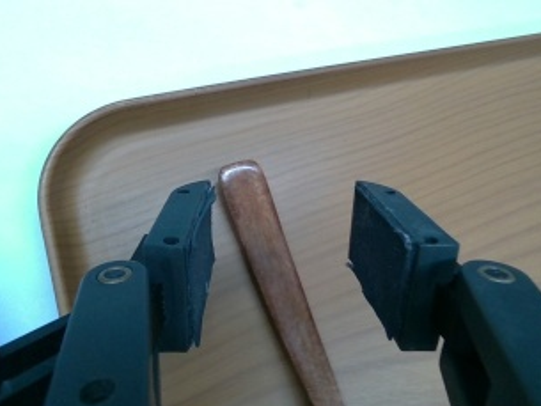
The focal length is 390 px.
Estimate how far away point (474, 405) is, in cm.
6.7
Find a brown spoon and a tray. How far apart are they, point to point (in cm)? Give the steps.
Brown spoon: at (245, 190), depth ≈ 13.7 cm
Tray: at (488, 126), depth ≈ 18.1 cm
Difference in the image plane ≈ 11.8 cm
Depth difference = 18.1 − 13.7 = 4.4 cm
Straight-line distance = √(difference in the image plane² + depth difference²) = √(11.8² + 4.4²) = 12.6 cm
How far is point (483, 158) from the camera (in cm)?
17.3
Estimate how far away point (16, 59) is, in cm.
14.1
